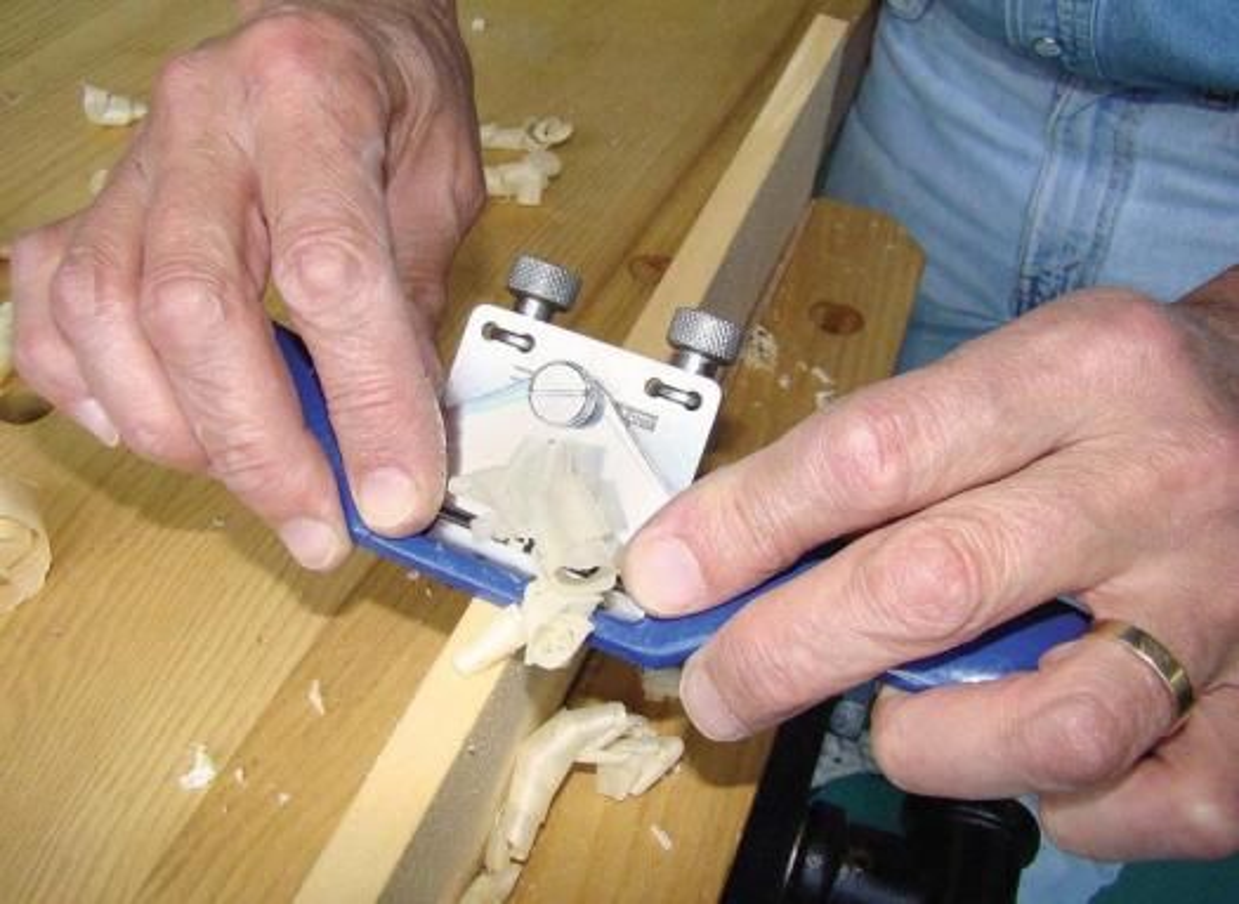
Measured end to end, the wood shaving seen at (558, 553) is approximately 2.2 in.
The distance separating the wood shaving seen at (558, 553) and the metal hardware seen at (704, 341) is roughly 3.0 in.
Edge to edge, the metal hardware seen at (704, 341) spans 0.8 in.
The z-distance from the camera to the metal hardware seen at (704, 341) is 18.8 in.
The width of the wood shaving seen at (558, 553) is 1.4 in.
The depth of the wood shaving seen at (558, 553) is 17.4 in.
